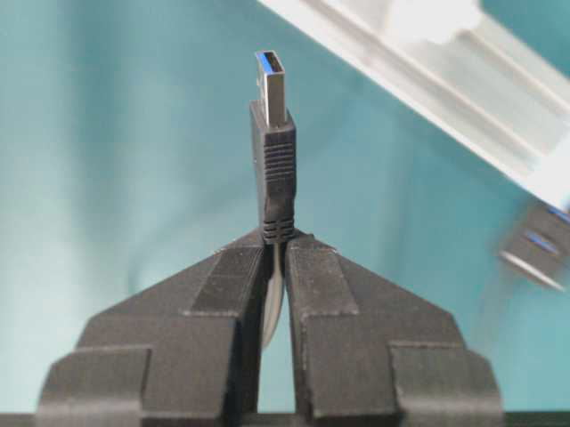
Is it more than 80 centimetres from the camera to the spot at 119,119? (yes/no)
No
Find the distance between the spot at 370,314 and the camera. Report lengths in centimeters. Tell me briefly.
I'd say 8.7 centimetres.
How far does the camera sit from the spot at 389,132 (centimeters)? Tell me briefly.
Estimated at 35.0 centimetres.
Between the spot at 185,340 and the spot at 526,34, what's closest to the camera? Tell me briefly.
That would be the spot at 185,340.
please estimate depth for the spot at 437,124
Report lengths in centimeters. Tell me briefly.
The spot at 437,124 sits about 34.7 centimetres away.
